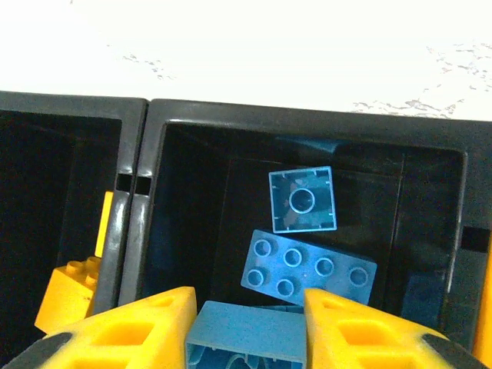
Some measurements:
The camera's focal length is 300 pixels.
Input: Which direction would be a mistaken instruction for sliding from the studded yellow brick at (x=69, y=295) over to the rectangular light blue lego at (x=282, y=265) in this image, right or left?
Output: Left.
Input: If this photo were flipped top-to-bottom, would the studded yellow brick at (x=69, y=295) be to the right or left of the small light-blue plastic brick at (x=301, y=192)?
Output: Left.
